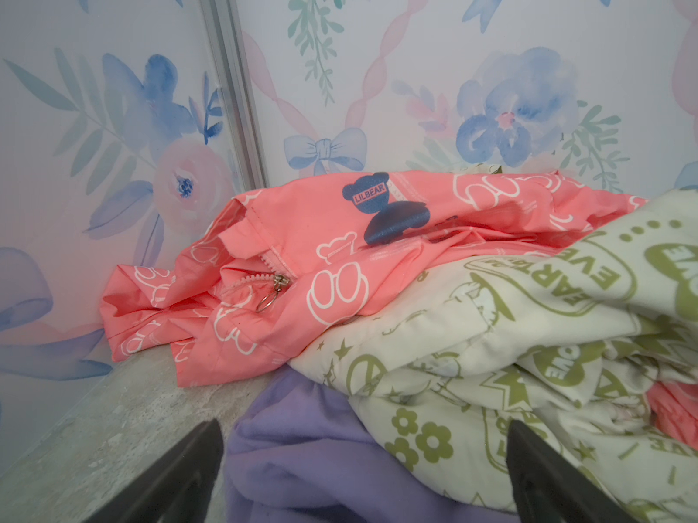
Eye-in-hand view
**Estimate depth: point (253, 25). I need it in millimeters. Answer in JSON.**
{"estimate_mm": 424}

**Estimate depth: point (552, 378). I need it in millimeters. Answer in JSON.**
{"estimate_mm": 128}

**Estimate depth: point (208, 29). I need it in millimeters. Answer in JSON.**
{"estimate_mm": 408}

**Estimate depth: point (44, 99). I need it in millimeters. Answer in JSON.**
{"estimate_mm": 254}

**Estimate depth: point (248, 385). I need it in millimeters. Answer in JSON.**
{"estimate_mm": 239}

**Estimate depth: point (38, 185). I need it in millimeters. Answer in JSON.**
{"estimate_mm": 254}

